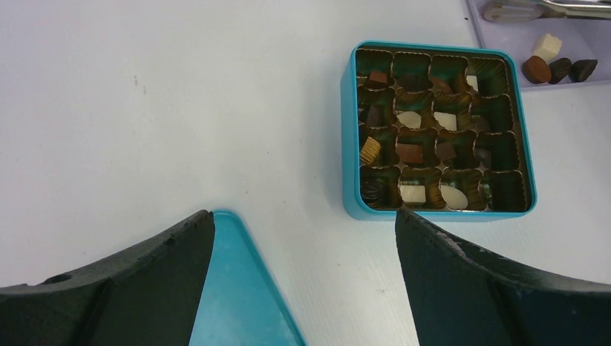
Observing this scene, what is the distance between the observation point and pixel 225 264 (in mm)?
321

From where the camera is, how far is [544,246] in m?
0.356

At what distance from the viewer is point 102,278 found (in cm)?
7.3

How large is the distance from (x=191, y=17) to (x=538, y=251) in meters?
0.488

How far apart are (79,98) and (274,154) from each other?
0.731ft

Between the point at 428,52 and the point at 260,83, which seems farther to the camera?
the point at 260,83

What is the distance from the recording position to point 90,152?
1.113 ft

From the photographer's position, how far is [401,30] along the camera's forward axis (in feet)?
1.341

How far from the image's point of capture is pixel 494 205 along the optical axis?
1.080 feet

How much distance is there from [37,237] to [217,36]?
28.6 cm

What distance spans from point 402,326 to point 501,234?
0.153 meters

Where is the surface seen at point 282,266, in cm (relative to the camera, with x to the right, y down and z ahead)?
(-2.4, 9.6, 32.8)

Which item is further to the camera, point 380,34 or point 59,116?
point 380,34

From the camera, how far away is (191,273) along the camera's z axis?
11.8cm

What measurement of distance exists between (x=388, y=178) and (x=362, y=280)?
109 mm

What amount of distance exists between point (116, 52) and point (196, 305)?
1.170 feet

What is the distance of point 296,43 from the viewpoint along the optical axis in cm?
39.2

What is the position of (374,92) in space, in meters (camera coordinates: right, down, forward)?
(0.072, -0.084, 0.336)

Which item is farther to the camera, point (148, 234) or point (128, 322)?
point (148, 234)

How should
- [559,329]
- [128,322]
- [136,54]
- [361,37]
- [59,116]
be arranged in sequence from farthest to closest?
[361,37] → [136,54] → [59,116] → [128,322] → [559,329]

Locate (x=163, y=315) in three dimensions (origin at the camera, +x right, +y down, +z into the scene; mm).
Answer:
(-43, 43, 96)

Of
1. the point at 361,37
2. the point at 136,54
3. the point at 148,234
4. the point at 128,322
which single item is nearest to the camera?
the point at 128,322

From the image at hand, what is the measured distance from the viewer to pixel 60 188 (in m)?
0.328
